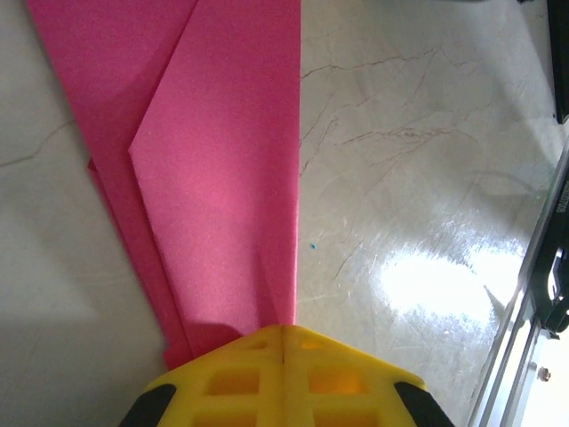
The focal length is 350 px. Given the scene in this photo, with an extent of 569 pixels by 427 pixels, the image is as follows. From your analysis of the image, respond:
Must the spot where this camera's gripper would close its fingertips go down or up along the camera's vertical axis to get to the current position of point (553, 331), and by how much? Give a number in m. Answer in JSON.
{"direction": "down", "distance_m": 0.056}

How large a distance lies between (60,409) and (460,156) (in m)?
0.18

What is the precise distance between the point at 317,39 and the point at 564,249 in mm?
286

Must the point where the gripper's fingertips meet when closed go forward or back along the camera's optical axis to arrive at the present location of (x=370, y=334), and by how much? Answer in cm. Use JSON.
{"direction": "forward", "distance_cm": 3.3}

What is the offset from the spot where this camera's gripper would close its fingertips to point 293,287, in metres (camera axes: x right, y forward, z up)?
(0.003, 0.004, 0.015)

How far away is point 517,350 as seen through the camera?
23.5cm

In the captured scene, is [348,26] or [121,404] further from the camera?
[348,26]

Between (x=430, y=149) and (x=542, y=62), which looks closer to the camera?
(x=430, y=149)

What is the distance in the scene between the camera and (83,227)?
6.6 centimetres

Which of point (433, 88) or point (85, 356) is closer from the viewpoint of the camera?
point (85, 356)

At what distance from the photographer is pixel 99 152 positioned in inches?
2.59

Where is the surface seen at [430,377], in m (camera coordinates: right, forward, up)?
(0.068, 0.156, -0.074)

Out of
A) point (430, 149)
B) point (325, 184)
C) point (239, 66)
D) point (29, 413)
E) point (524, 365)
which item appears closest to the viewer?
point (29, 413)

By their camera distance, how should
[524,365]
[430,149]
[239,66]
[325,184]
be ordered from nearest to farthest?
[239,66]
[325,184]
[430,149]
[524,365]

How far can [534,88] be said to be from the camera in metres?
0.25

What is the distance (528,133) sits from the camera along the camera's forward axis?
0.24 meters

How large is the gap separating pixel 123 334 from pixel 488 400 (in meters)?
0.22

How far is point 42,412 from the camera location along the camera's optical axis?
0.06m

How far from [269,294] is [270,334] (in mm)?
10

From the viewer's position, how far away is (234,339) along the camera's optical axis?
8.4 cm

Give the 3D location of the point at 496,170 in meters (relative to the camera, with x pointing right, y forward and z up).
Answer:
(0.127, 0.203, 0.026)

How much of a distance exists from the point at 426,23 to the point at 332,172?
90mm

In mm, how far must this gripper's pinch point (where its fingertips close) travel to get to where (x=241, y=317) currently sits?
16

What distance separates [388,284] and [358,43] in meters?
0.09

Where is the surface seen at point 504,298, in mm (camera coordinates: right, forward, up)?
(141, 216, -52)

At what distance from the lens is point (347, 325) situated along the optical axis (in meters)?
0.12

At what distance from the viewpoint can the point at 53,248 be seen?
2.47 inches
